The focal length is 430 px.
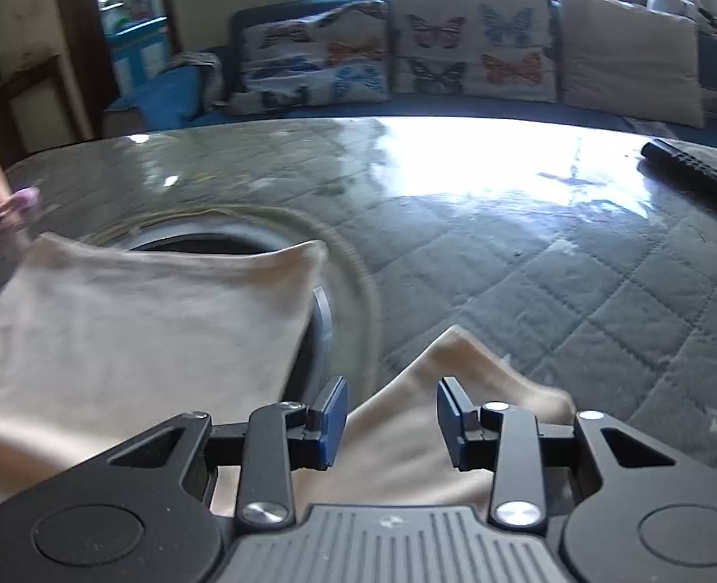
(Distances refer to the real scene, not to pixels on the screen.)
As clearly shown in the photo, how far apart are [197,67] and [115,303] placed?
1525mm

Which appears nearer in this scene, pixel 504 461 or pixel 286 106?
pixel 504 461

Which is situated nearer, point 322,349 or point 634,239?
point 322,349

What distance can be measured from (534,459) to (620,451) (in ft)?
0.070

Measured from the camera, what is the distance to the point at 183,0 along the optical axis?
162.0cm

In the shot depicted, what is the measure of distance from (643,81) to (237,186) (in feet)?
5.169

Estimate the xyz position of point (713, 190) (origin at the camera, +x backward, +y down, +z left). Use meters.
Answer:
(-0.300, -0.096, -0.333)

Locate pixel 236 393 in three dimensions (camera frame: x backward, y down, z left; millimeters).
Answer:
(-217, 53, 64)

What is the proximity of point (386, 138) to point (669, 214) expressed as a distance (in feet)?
0.928

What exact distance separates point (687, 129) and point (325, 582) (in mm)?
1745

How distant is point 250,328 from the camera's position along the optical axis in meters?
0.249

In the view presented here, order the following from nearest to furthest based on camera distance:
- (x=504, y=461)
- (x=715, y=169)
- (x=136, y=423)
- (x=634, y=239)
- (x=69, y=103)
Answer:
(x=504, y=461)
(x=136, y=423)
(x=634, y=239)
(x=715, y=169)
(x=69, y=103)

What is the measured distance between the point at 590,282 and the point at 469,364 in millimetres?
116

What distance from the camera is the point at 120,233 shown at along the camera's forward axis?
35.2 cm

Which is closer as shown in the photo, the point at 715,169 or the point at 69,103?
the point at 715,169

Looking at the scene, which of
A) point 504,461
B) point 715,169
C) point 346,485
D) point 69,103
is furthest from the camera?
point 69,103

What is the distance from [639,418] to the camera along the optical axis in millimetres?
175

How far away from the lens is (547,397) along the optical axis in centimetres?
18.1

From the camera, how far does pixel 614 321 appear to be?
22.2 centimetres

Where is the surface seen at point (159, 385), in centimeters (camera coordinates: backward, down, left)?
(-22.5, 5.4, 11.4)

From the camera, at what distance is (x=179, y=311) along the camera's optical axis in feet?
0.878

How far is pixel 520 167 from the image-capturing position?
1.178 ft

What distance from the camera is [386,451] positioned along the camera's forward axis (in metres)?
0.185
